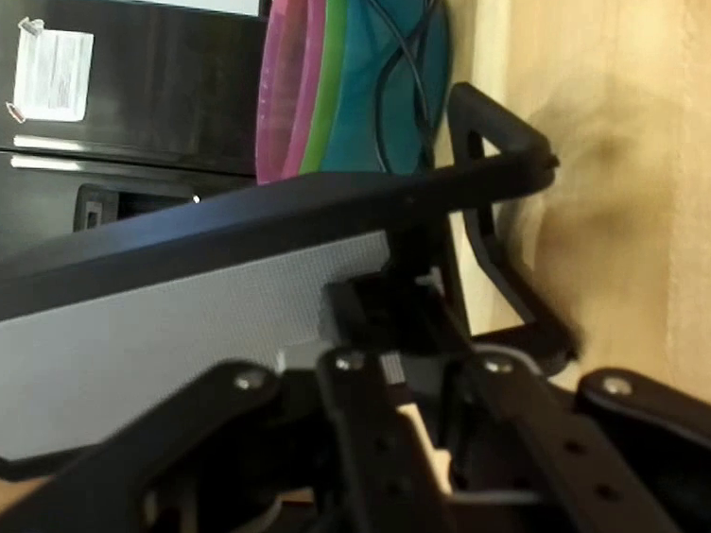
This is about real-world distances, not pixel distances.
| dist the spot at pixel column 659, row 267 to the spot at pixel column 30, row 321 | 14.9 cm |
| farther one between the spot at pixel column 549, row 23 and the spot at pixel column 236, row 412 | the spot at pixel column 549, row 23 |
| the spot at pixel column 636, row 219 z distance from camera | 18.1 cm |
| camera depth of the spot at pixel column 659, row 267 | 17.3 cm |
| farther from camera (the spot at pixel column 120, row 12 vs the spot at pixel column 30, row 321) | the spot at pixel column 120, row 12 |
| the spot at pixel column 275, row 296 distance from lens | 16.4 cm |
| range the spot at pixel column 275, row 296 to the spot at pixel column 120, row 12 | 210.5 cm |
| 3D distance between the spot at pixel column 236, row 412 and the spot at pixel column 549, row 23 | 17.4 cm |
